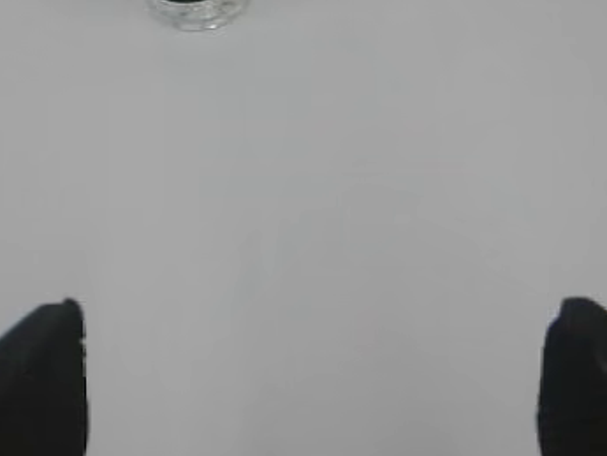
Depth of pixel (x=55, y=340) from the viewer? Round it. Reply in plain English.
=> I'd say 11 centimetres.
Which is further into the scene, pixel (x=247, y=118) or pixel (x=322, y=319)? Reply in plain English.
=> Pixel (x=247, y=118) lies farther out.
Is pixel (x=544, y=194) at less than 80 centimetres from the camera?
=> yes
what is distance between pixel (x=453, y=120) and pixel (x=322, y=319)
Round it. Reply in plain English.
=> They're about 12 centimetres apart.
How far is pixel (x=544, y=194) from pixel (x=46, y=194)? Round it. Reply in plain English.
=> Close to 23 centimetres.
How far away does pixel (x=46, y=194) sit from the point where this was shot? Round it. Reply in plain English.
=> About 41 centimetres.
